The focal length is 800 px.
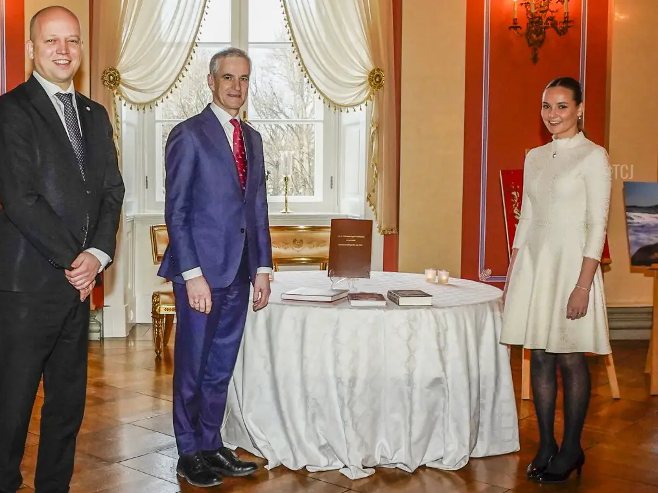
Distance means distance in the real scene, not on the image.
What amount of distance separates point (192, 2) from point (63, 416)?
3.87 meters

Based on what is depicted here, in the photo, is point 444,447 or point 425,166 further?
point 425,166

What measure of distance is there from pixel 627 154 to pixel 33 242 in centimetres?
483

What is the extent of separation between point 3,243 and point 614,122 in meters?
4.82

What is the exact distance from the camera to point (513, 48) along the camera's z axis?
19.3 feet

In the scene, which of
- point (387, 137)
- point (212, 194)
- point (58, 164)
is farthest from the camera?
point (387, 137)

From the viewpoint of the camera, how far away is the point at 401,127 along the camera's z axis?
5.78m

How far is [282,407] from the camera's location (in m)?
3.15

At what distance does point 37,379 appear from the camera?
242 cm

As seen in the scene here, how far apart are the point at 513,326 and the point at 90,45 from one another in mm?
3802

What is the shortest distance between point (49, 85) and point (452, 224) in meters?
3.92

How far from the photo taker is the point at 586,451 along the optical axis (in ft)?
11.6

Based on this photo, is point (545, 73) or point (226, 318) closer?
point (226, 318)

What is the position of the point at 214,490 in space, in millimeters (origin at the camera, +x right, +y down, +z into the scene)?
(-425, 911, 2967)

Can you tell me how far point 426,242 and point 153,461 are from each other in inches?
121

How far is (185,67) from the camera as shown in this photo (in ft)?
18.7

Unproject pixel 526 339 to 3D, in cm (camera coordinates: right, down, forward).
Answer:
(76, 36, 308)

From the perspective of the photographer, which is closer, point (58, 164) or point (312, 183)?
point (58, 164)

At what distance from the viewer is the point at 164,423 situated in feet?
12.5

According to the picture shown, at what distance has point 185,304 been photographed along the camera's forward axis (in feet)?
9.71

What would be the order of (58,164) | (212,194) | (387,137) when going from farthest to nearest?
1. (387,137)
2. (212,194)
3. (58,164)

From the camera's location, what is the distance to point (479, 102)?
5860mm

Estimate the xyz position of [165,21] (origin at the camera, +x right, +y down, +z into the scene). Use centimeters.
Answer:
(-115, -159, 561)
